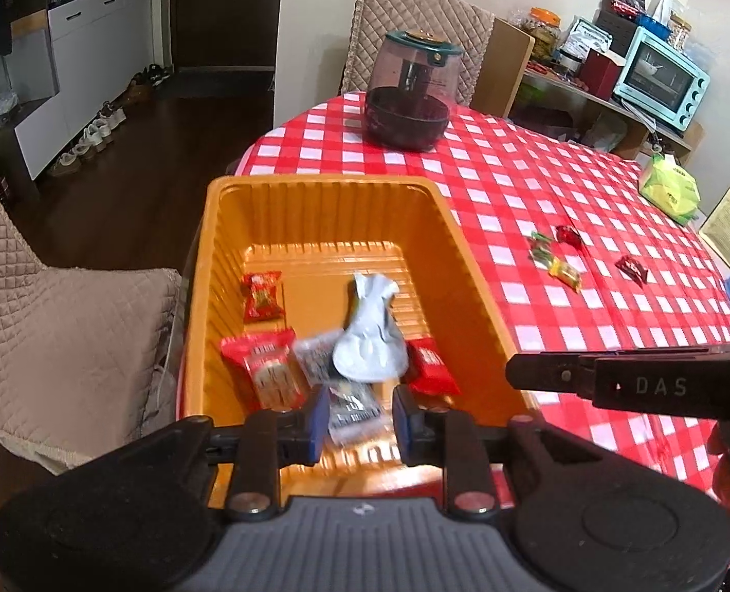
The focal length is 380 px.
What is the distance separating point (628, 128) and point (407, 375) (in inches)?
56.86

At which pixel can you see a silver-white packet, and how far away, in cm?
[369, 334], 28.3 cm

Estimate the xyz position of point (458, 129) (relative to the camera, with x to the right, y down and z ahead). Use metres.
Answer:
(0.165, -0.295, 0.618)

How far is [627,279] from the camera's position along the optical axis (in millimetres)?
441

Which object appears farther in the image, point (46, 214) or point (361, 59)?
point (46, 214)

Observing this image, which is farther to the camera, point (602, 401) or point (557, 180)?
point (557, 180)

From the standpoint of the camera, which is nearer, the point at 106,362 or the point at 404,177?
the point at 404,177

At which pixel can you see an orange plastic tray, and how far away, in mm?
[321,211], 359 mm

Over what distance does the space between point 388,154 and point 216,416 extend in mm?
422

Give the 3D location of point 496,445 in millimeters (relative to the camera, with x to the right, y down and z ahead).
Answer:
(34, 39, 90)

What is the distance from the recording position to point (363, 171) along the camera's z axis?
1.556ft

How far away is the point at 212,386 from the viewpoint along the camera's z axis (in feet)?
0.703

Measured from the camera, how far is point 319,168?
46.7 cm

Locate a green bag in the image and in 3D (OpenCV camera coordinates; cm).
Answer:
(670,188), at (63.7, -22.6, 58.5)

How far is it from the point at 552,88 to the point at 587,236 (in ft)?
4.131

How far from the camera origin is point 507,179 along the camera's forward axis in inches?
20.90

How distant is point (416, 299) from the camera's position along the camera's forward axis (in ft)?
1.161

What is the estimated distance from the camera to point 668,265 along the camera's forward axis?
489 millimetres

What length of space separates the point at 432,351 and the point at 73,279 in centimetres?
80.5

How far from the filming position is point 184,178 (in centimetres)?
157.8

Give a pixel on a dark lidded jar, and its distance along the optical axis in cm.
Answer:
(414, 97), 45.8 cm

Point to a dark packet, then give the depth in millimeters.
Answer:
[351,409], 255 millimeters
